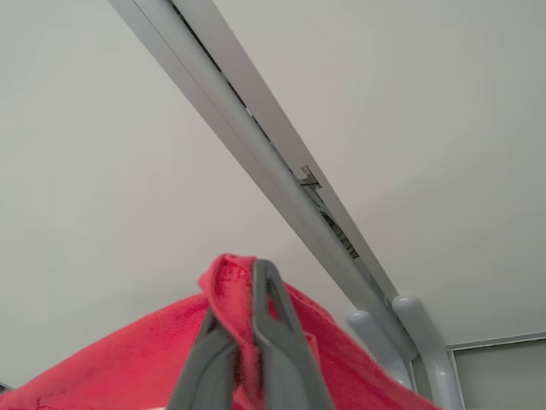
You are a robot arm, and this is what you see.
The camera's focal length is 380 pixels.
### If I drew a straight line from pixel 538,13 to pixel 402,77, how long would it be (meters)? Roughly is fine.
roughly 0.09 meters

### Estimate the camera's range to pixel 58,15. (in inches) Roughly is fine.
roughly 12 inches

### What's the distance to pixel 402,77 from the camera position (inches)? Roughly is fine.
roughly 12 inches

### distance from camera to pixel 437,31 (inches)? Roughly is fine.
roughly 11 inches

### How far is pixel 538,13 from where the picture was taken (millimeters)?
roughly 270 millimeters

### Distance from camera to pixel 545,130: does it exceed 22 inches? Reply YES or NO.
NO

